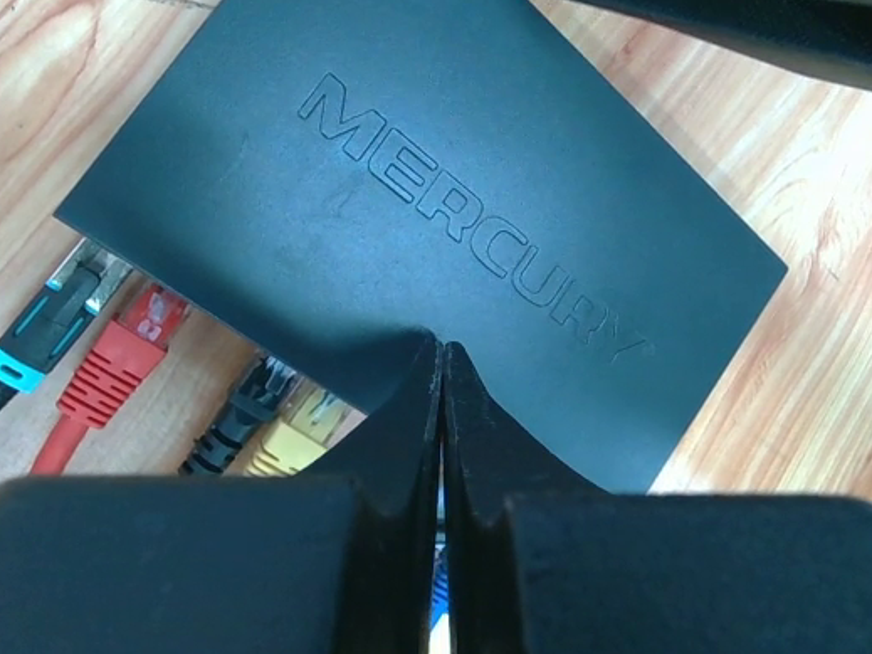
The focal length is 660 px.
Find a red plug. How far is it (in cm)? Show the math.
Pixel: (126, 352)
Edge pixels: (81, 366), (125, 399)
Span in the image = √((125 - 81)² + (399 - 366)²) = 55 px
Physical span ≈ 1.1 cm
Depth = focal length · physical span / span in the image = 660 · 1.1 / 55 = 13.2 cm
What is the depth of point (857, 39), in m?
0.13
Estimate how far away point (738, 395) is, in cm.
22.2
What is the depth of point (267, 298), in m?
0.14
